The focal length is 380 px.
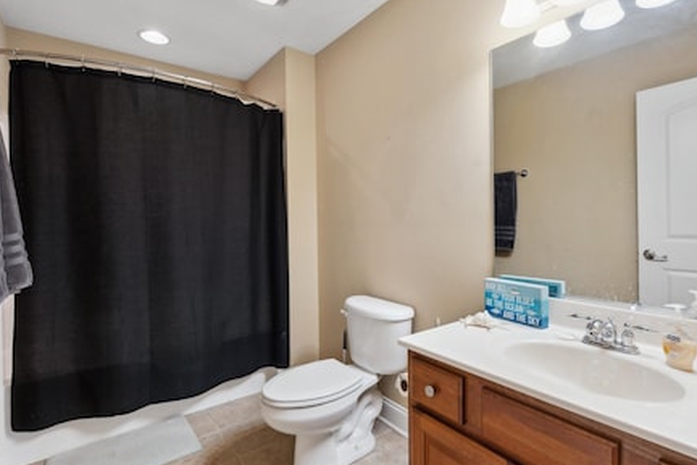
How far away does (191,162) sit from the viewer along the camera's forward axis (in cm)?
224

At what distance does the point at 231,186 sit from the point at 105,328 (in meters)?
0.98

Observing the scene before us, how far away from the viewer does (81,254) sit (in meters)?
2.00

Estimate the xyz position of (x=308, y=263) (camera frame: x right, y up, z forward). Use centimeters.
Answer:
(-25, -21, 257)

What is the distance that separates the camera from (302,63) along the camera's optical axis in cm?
249

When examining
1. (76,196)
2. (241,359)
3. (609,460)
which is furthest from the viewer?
(241,359)

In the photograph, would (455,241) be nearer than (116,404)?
Yes

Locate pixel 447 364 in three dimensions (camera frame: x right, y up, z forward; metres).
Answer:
(0.29, -0.37, 1.05)

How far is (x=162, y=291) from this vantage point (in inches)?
85.5

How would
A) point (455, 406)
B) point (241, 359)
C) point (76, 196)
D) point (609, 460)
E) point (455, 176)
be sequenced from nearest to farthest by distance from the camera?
point (609, 460), point (455, 406), point (455, 176), point (76, 196), point (241, 359)

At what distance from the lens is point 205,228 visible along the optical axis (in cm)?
229

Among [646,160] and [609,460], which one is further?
[646,160]

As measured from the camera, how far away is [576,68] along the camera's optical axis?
125 cm

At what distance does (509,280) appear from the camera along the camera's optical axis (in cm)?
139

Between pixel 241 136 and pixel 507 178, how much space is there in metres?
1.63

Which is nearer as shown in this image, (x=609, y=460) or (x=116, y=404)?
(x=609, y=460)

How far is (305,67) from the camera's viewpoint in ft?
8.20

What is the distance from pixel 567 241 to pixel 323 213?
1.56 m

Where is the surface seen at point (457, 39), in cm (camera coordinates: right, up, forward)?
(48, 84, 159)

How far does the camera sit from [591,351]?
106 centimetres

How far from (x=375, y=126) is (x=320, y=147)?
1.88ft

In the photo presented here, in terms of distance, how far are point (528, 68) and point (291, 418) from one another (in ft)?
5.49

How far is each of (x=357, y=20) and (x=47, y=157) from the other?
5.58ft
